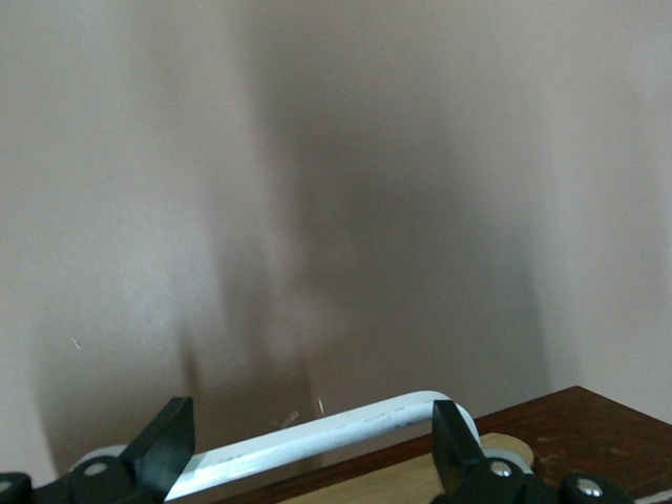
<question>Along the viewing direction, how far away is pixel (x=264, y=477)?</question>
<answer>Approx. 24.2 cm.</answer>
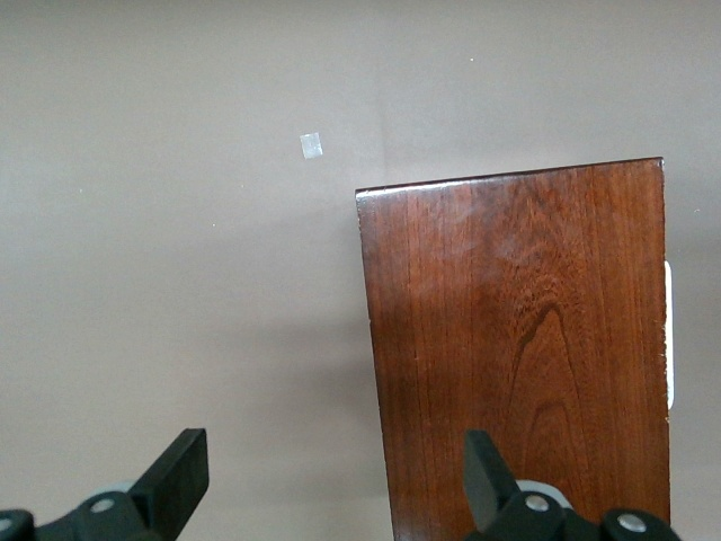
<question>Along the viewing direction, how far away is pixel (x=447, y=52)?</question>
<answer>Approx. 54.8 cm.</answer>
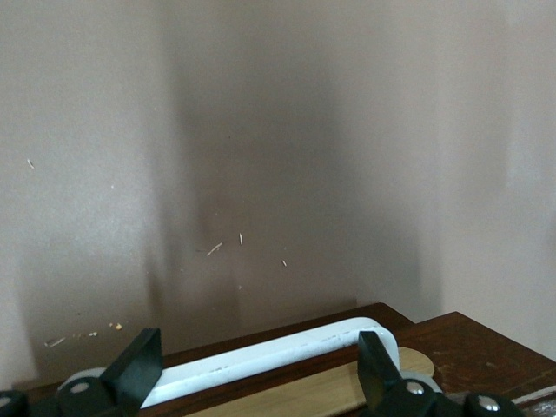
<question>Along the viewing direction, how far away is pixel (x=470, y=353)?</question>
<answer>Approx. 22.6 cm.</answer>
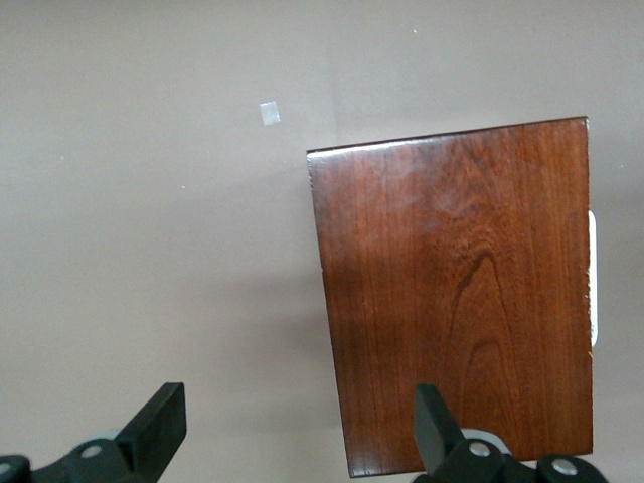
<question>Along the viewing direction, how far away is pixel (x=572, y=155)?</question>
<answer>Approx. 35.4 cm.</answer>
